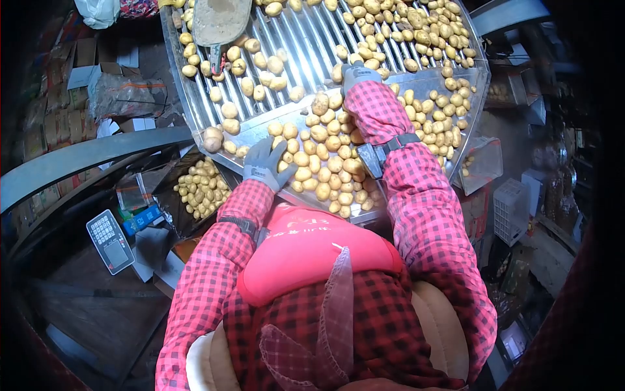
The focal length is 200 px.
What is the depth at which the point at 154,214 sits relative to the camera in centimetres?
78.5

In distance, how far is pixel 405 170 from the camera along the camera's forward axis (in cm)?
30.3

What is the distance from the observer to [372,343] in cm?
10.5

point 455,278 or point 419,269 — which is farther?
point 419,269

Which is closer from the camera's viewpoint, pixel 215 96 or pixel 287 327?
pixel 287 327

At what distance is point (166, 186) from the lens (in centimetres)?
79.6

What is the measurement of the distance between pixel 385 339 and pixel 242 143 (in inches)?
21.96

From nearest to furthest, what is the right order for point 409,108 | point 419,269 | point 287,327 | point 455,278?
point 287,327 < point 455,278 < point 419,269 < point 409,108

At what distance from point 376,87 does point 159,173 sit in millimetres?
1225

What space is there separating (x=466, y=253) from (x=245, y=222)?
412 millimetres

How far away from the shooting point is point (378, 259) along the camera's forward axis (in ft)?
0.736

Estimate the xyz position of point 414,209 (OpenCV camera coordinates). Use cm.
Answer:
(17.7, 2.5, 27.6)

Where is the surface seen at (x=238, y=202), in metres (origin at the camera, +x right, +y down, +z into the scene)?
(-0.139, 0.021, 0.431)

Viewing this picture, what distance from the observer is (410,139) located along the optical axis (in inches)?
12.63

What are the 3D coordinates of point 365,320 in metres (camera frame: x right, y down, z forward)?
(0.048, 0.095, 0.123)

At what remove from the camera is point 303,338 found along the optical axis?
11.8cm

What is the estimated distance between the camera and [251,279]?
23.0 centimetres

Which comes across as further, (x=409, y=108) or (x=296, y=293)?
(x=409, y=108)

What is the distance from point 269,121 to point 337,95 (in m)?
0.199

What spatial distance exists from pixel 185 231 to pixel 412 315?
0.938 metres

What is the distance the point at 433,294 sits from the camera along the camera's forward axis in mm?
175

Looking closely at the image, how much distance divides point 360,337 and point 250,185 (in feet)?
1.362

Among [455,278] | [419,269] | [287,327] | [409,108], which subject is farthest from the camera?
[409,108]
